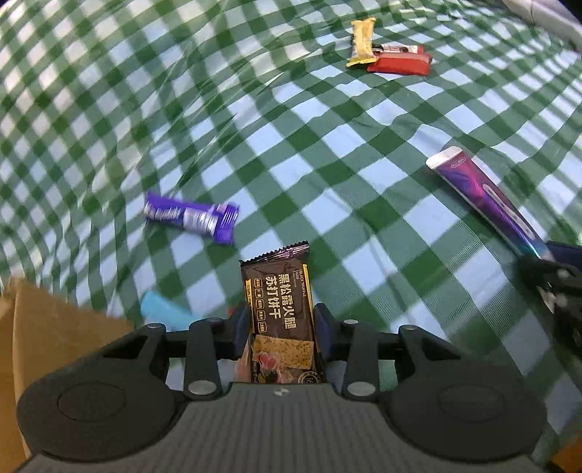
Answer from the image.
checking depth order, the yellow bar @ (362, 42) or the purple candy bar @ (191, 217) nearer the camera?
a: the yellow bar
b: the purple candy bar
b
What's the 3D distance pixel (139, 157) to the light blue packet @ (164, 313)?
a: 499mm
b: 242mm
b
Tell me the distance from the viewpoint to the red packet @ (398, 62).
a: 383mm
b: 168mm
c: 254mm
c
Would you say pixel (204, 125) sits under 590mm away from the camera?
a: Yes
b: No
a
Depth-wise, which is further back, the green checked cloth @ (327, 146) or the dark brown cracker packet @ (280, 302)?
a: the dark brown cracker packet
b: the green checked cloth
b
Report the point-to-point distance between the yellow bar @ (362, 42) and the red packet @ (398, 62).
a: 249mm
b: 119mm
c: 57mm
c
